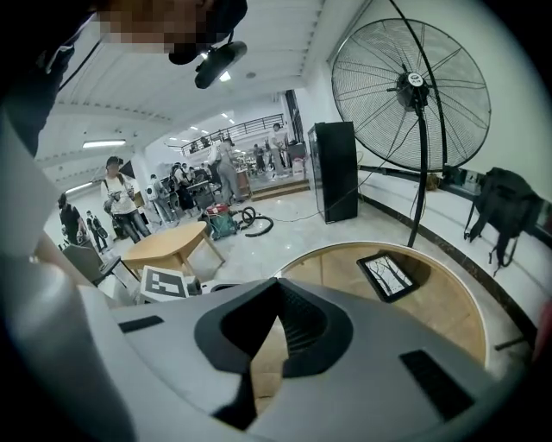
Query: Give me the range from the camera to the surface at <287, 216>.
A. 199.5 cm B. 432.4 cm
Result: A.
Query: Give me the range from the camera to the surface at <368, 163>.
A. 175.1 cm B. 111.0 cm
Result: A.
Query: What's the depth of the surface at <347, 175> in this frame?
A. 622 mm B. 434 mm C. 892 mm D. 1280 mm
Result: D.
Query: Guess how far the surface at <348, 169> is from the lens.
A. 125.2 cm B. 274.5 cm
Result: A.
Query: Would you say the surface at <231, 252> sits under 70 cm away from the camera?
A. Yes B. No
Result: B.
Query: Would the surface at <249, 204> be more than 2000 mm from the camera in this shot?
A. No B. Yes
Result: B.
